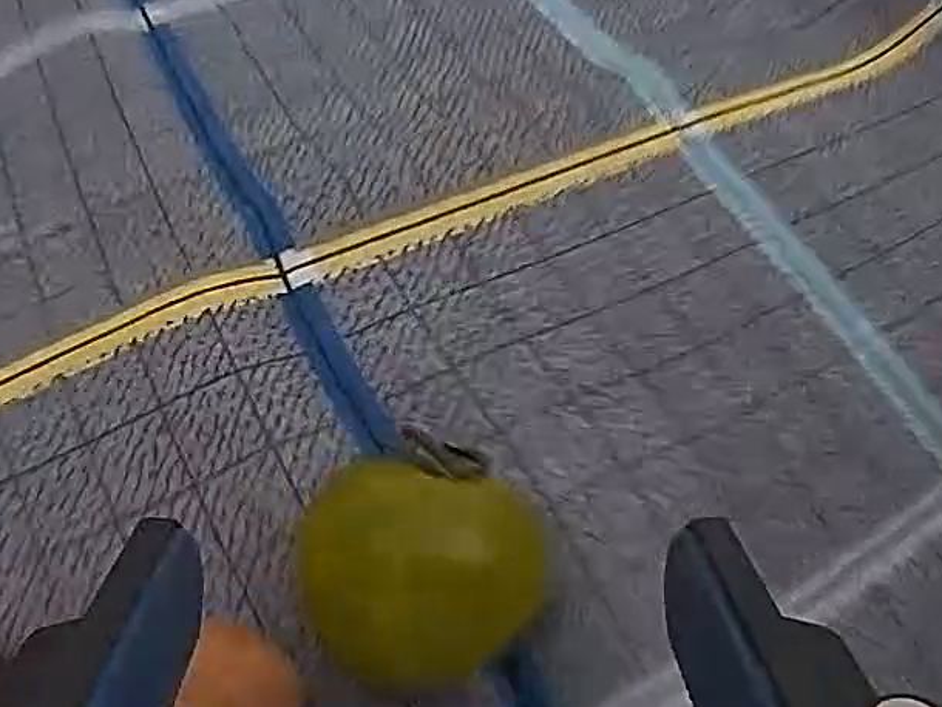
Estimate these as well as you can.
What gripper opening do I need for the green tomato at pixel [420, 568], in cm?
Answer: 4
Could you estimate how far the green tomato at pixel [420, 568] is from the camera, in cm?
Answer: 13
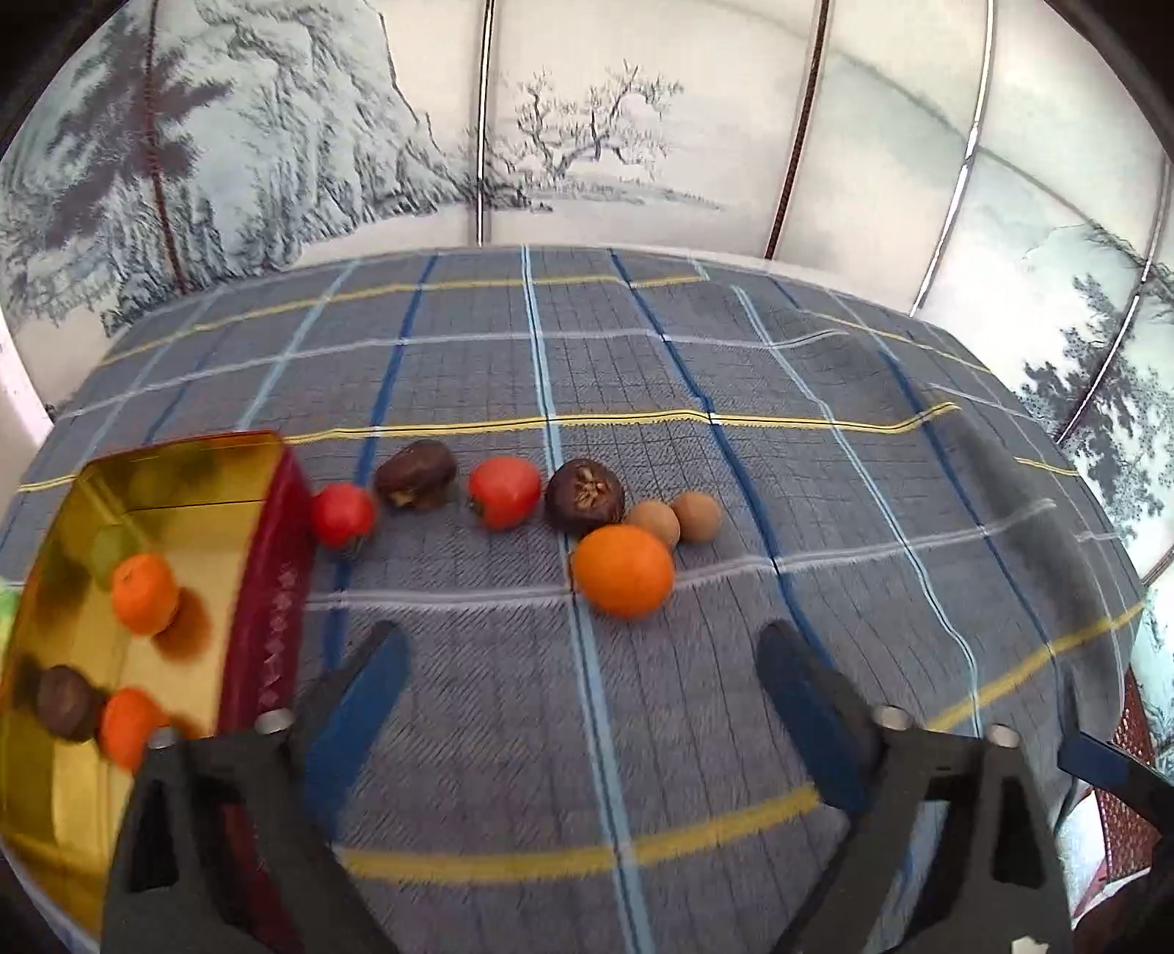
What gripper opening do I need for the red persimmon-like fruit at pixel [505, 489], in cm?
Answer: 3
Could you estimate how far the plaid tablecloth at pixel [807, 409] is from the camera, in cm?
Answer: 30
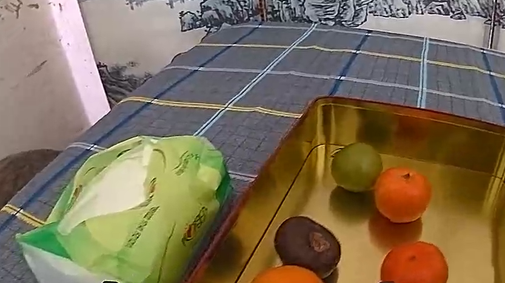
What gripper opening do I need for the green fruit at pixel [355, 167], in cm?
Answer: 4
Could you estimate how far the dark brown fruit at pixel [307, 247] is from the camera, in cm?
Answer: 20
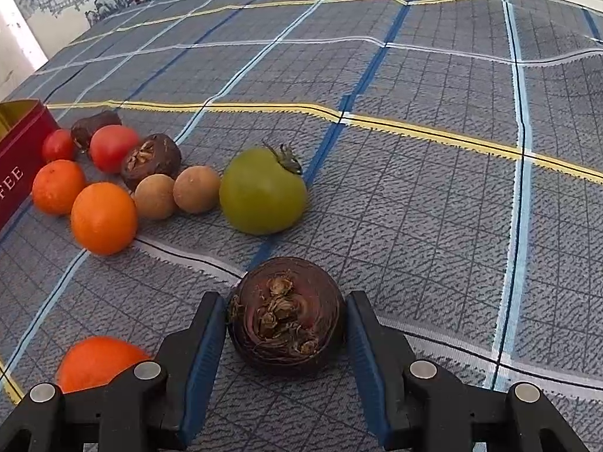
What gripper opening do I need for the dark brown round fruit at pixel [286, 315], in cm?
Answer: 4
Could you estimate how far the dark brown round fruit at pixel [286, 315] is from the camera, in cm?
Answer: 11
